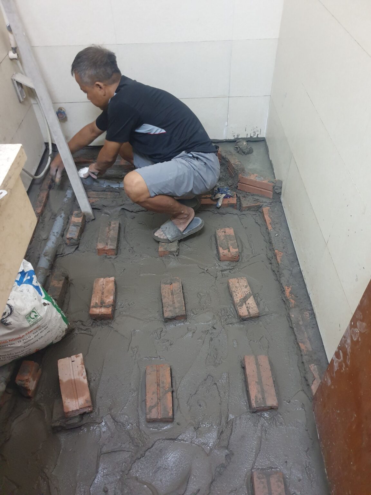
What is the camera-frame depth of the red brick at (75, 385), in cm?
140.6
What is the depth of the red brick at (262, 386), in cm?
139.5
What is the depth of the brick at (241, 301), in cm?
173.5
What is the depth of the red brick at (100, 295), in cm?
175.9
